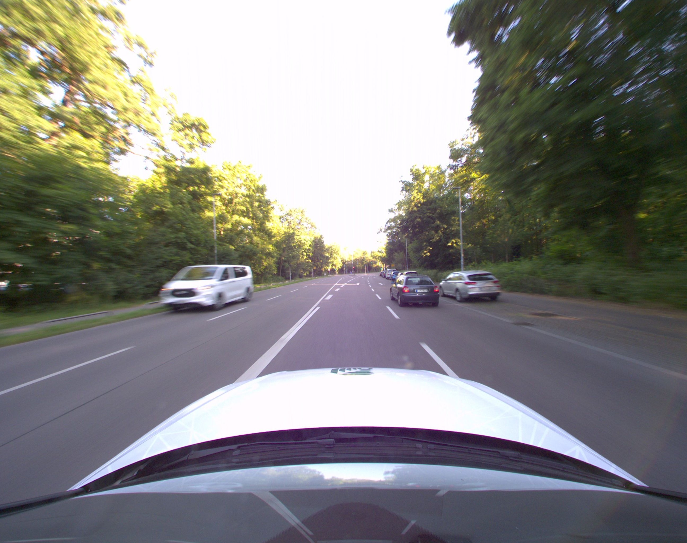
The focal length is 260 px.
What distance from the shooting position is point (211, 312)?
9.75 metres

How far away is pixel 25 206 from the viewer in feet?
32.5

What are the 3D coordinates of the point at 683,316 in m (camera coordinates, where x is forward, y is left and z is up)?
(6.79, -8.86, -1.21)

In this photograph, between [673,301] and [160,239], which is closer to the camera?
[673,301]

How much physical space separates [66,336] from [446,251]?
27.7 m

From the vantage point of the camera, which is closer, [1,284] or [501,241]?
[1,284]

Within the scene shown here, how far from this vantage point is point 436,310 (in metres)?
9.82

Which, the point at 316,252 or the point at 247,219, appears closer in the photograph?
the point at 247,219

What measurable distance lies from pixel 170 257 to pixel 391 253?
6181 cm

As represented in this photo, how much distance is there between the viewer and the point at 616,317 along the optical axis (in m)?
7.24

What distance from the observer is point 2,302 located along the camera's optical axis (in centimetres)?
1086

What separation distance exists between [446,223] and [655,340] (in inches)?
928

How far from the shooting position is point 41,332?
6630mm

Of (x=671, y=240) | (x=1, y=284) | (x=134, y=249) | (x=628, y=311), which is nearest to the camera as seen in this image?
(x=628, y=311)

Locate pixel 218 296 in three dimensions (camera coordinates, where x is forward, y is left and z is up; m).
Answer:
(10.84, 5.50, -1.09)

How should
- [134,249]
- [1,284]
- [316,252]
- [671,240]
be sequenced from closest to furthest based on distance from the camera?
[1,284] < [134,249] < [671,240] < [316,252]

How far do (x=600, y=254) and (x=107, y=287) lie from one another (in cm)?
2343

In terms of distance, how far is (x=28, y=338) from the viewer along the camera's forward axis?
6.22 metres

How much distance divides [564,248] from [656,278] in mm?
6985

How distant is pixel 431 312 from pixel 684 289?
743 centimetres

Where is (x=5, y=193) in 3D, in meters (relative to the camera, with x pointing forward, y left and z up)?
(9.96, 13.27, 2.93)

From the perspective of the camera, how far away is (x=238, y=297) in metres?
12.5

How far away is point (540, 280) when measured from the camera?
44.4 ft
